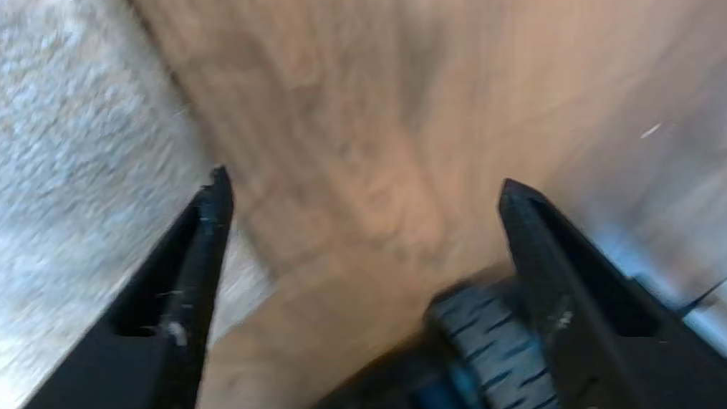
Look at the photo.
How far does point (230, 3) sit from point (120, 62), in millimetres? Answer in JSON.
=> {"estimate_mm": 45}
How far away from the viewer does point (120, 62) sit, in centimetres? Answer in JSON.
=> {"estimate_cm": 15.4}
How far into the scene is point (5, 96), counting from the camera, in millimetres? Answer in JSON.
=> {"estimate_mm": 141}
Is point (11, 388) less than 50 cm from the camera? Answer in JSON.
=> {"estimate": true}
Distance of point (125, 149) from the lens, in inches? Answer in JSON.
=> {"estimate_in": 6.9}
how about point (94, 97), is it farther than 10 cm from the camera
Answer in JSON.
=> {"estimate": true}
